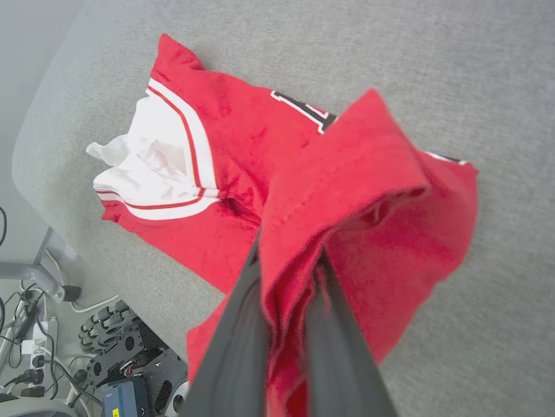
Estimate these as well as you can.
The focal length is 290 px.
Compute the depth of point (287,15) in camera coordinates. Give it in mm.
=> 259 millimetres.
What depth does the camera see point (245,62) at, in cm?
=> 26.6 centimetres.
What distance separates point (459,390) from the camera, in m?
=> 0.146 metres.
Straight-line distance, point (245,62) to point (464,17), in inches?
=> 7.0 inches.
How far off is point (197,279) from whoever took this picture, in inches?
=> 9.6 inches.
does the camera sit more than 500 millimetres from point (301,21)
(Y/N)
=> N.
